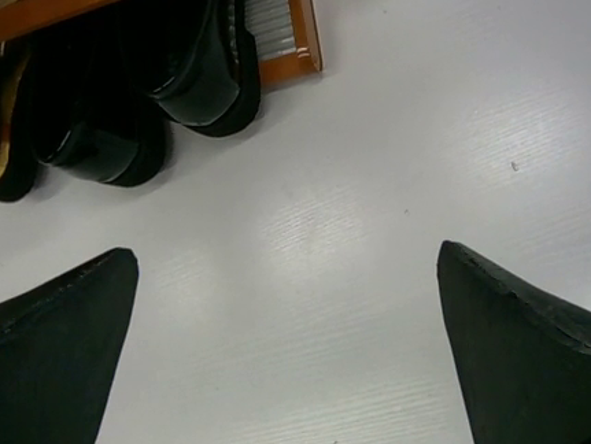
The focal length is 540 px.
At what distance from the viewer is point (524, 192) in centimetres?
41.8

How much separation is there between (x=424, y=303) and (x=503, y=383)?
1.142 ft

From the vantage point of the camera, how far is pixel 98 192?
546mm

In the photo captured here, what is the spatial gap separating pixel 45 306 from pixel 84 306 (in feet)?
0.052

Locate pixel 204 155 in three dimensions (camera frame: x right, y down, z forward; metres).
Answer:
(-0.085, -0.063, 0.507)

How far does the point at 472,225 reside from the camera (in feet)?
1.414

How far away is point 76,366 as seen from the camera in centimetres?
11.3

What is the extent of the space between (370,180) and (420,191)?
0.138 ft

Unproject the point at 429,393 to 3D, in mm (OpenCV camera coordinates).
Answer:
(109, 138, 443)

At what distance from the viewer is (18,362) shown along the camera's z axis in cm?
9.1

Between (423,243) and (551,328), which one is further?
(423,243)

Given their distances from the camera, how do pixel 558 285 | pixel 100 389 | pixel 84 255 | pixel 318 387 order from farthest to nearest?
pixel 84 255, pixel 318 387, pixel 558 285, pixel 100 389

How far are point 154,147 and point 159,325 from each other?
0.561 ft

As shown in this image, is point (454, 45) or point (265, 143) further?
point (265, 143)

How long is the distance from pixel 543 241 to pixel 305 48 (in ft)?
0.797

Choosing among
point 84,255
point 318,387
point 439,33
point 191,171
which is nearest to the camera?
point 439,33

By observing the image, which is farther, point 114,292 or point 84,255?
point 84,255

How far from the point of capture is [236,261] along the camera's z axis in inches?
19.59

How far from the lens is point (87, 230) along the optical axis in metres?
0.551

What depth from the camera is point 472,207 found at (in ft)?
1.413

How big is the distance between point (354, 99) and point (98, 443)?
1.364 ft

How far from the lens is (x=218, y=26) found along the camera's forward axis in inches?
15.73

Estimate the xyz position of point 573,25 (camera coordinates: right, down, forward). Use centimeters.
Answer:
(21.6, -15.2, 40.4)
